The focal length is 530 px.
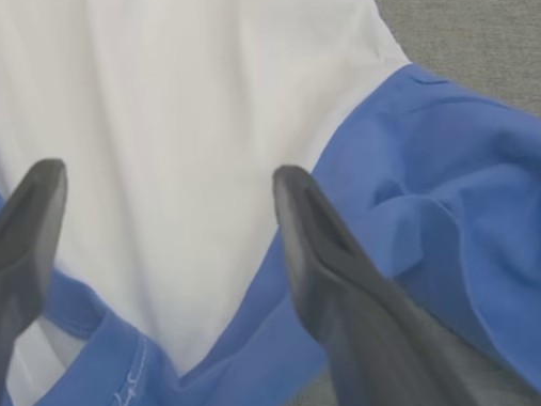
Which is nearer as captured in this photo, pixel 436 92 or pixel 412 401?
pixel 412 401

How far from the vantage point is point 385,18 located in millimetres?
249

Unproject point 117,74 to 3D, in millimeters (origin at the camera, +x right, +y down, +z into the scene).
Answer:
(-65, -55, 218)

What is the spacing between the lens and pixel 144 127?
0.698ft

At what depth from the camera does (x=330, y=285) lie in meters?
0.09

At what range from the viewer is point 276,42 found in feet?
0.75

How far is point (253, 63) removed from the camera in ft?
0.73

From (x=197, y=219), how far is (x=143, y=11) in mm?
109

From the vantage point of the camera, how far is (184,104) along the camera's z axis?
221mm

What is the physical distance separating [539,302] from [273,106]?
0.352 feet

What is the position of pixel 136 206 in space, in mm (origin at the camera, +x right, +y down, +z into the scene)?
(-50, 2, 197)

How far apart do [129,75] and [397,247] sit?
0.13 m

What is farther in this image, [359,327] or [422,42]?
[422,42]

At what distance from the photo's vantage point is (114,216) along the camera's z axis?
0.20 metres

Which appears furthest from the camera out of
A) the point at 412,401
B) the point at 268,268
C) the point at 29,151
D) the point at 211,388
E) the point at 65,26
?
the point at 65,26

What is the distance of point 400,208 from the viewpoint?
17.0 centimetres

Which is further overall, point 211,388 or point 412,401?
point 211,388

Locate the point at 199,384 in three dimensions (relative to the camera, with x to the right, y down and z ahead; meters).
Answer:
(-0.021, 0.053, 0.164)

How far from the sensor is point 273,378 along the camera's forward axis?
15.3cm

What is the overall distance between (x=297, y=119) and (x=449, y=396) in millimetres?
154

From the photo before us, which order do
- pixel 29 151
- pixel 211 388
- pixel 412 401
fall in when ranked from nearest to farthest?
pixel 412 401 → pixel 211 388 → pixel 29 151
